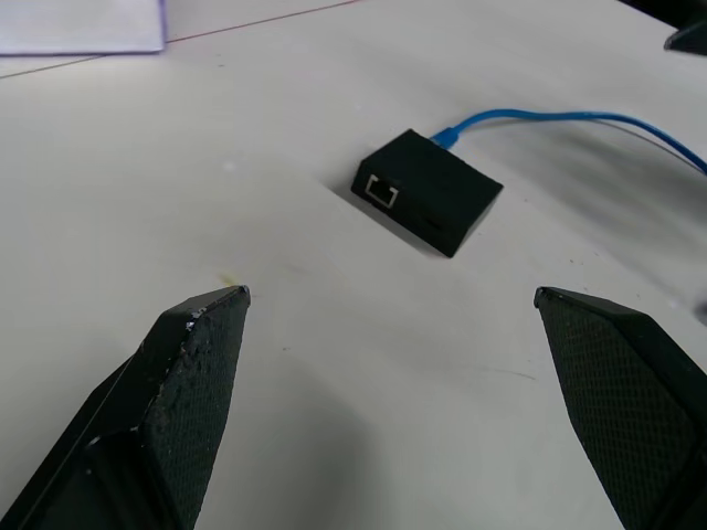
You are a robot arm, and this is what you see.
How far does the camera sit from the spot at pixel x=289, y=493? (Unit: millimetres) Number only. 103
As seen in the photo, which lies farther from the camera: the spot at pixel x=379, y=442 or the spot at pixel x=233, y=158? spot at pixel x=233, y=158
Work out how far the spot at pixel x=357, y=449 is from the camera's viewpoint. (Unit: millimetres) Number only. 119
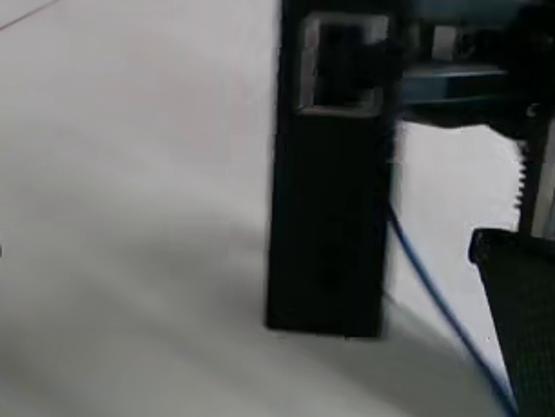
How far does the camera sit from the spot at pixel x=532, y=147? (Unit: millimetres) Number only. 163
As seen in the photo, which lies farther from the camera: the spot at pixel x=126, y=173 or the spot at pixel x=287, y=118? spot at pixel x=126, y=173
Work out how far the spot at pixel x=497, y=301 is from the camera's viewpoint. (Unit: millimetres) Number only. 101
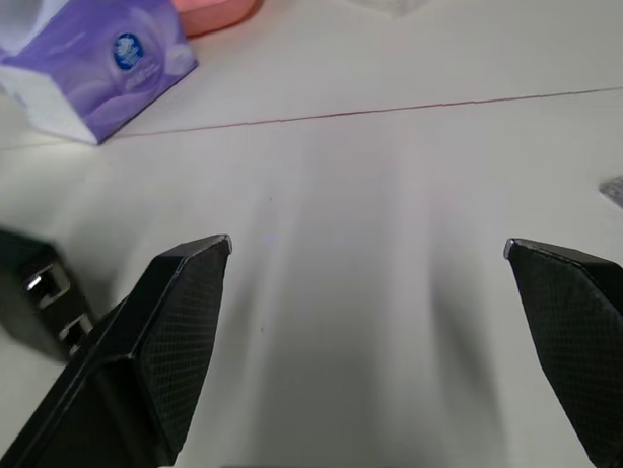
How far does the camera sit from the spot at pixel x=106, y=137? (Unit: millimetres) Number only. 287
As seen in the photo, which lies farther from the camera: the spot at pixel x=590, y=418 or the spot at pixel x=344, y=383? spot at pixel x=344, y=383
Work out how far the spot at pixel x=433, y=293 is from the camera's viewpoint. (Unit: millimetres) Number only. 155
